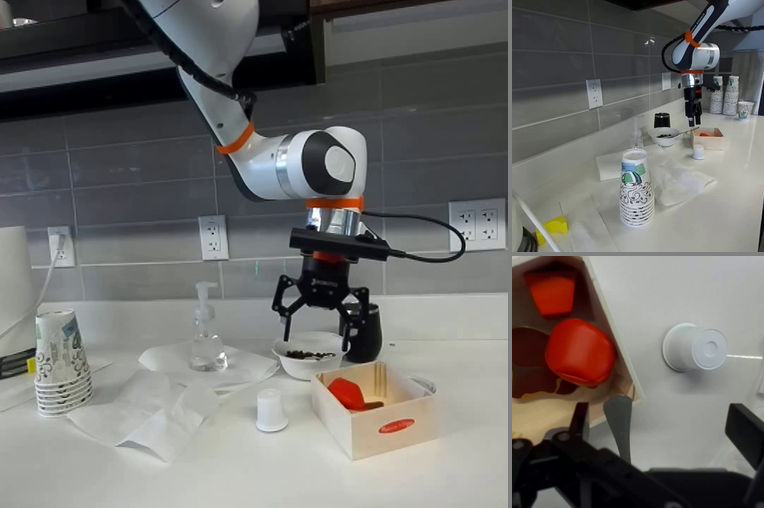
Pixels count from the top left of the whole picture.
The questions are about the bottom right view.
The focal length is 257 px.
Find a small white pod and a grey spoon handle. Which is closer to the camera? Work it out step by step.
Small white pod: pixel (709, 349), depth ≈ 22.7 cm
Grey spoon handle: pixel (619, 417), depth ≈ 17.6 cm
Depths: 17.6 < 22.7
Answer: grey spoon handle
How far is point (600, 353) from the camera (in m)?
0.195
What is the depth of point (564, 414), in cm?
25.3
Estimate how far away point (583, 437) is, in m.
0.128
